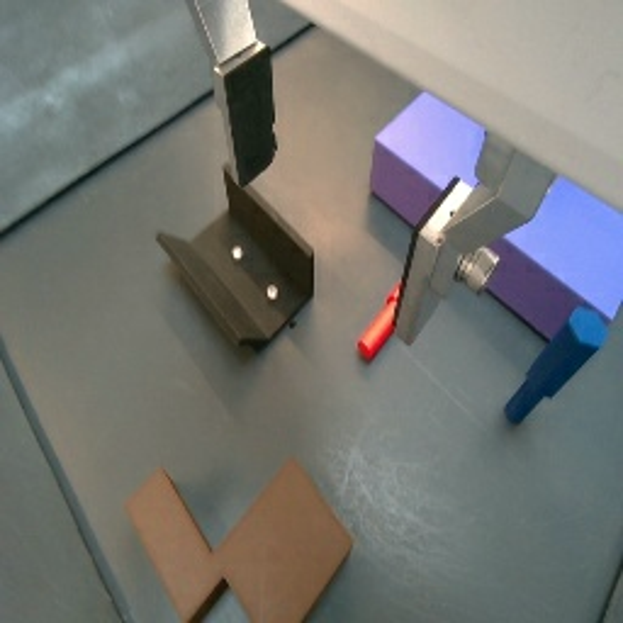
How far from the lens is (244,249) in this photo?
377 millimetres

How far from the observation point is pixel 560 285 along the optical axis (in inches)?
11.87

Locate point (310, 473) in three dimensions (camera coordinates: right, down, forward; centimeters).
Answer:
(0.4, 9.4, 29.2)

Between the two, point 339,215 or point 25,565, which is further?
point 339,215

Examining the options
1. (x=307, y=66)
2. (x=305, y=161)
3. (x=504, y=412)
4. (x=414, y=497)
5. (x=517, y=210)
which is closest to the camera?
(x=517, y=210)

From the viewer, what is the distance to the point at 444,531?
27.4cm

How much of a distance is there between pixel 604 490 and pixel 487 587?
0.370 ft

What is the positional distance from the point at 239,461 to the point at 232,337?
73 mm

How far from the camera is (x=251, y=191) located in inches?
13.86

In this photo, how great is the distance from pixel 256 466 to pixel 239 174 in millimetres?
187

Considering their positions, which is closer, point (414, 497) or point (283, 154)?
point (414, 497)

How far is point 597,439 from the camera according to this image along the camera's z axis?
0.302 metres

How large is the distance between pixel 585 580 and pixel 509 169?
0.279 metres

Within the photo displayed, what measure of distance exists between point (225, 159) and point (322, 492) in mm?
302

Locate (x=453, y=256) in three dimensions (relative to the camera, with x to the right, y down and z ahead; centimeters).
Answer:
(4.4, -1.2, 11.2)

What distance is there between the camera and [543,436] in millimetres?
303

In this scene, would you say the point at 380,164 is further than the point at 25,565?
Yes

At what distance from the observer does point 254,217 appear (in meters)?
0.362

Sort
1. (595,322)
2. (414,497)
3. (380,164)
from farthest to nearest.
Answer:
(380,164) → (414,497) → (595,322)

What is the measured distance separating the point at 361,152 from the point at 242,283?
19.6cm

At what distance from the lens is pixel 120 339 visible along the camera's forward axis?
34.1cm

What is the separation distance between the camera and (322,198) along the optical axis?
41.5 cm

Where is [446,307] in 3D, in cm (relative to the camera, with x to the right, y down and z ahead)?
(13.3, -0.2, 35.6)
